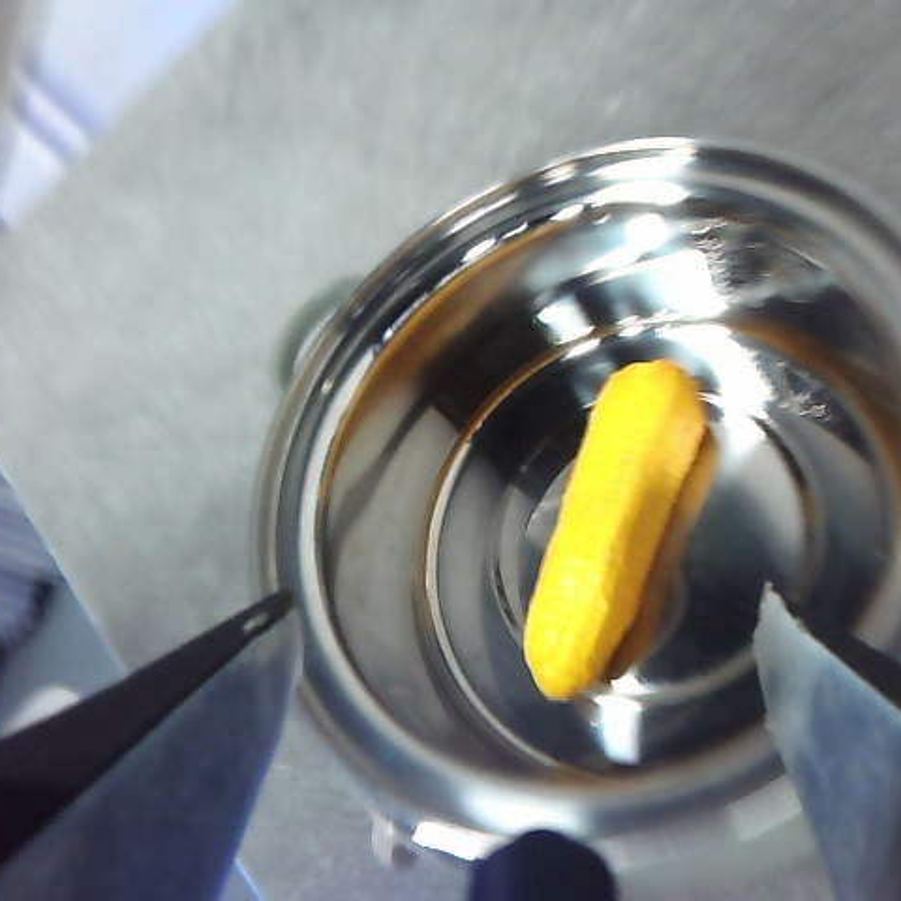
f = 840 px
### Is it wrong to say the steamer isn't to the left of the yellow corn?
yes

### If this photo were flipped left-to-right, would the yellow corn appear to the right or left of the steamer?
left

